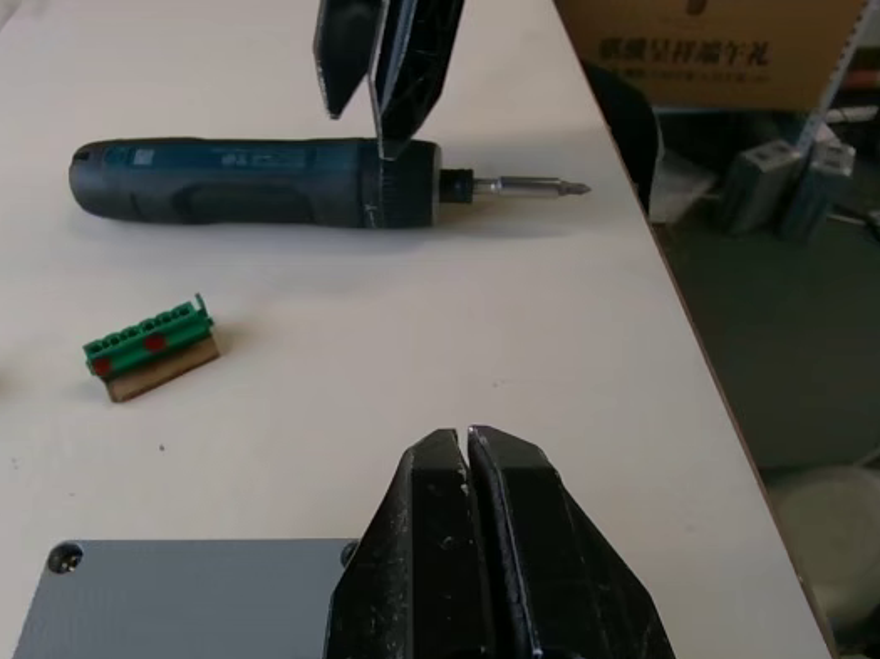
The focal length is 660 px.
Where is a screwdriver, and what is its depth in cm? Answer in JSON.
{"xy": [183, 180], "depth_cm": 28.5}
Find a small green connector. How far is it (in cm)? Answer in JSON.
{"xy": [116, 352], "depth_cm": 24.1}
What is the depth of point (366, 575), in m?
0.066
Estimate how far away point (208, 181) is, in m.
0.284
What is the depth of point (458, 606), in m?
0.061
